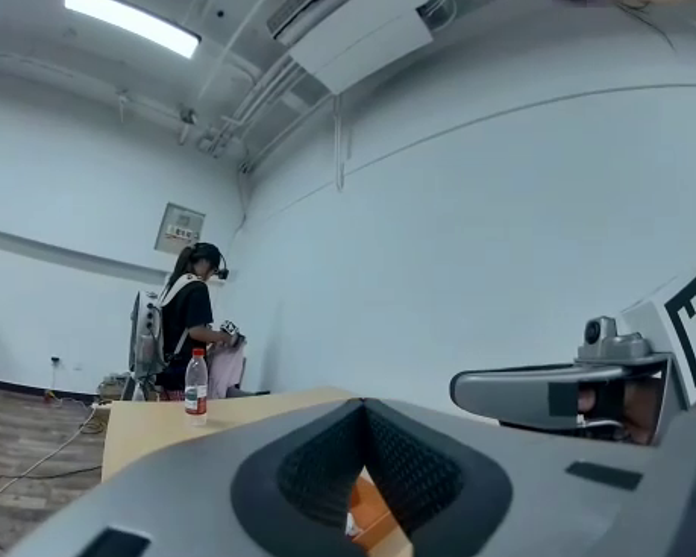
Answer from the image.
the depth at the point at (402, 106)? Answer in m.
1.362 m.
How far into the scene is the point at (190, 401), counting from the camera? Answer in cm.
55.0 cm.
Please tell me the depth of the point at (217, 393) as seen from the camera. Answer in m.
1.183 m.
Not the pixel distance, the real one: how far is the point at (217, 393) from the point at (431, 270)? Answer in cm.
137.1 cm.
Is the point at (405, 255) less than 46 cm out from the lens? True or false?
False.
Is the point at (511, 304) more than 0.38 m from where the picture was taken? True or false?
True.
